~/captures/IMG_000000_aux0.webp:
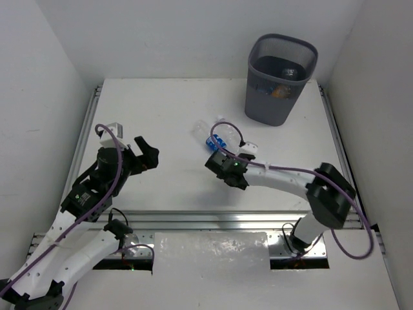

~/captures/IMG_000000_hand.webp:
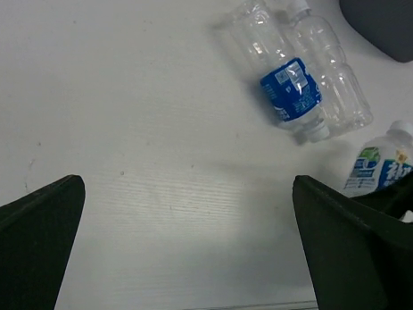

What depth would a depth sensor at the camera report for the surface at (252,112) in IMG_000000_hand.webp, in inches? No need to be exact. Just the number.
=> 19
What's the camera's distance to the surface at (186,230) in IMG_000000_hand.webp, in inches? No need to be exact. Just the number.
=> 16
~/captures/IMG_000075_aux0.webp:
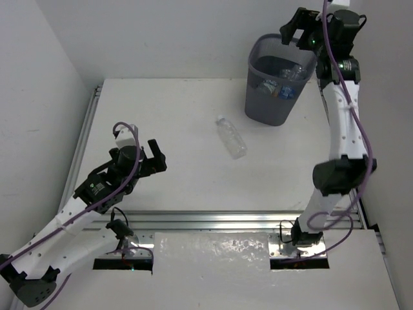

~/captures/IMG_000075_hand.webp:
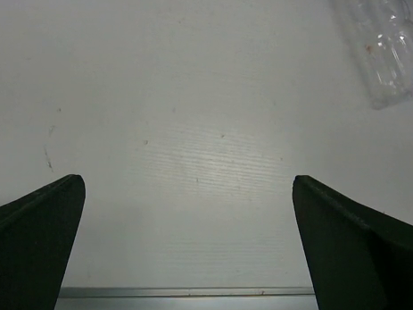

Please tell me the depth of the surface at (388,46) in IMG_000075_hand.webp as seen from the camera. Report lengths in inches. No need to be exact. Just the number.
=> 16
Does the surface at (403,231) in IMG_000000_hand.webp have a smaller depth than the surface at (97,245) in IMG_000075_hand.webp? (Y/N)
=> Y
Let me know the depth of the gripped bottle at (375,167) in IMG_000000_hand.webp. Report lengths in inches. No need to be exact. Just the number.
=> 16
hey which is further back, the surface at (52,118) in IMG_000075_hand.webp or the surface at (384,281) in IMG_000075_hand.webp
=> surface at (52,118) in IMG_000075_hand.webp
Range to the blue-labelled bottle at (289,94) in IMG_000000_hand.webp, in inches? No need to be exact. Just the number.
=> 18
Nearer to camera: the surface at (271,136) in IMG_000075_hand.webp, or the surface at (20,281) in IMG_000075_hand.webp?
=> surface at (20,281) in IMG_000075_hand.webp
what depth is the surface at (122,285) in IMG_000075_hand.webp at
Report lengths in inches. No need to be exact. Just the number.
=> 13
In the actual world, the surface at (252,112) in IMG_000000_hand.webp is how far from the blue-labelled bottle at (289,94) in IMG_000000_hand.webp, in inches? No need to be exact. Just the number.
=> 2
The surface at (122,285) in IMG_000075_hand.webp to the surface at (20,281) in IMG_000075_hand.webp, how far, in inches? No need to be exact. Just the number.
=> 10
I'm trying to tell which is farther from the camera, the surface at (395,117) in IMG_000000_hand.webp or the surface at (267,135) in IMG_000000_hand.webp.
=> surface at (395,117) in IMG_000000_hand.webp
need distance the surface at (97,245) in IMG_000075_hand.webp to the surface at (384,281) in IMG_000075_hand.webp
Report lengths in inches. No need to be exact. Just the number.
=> 12
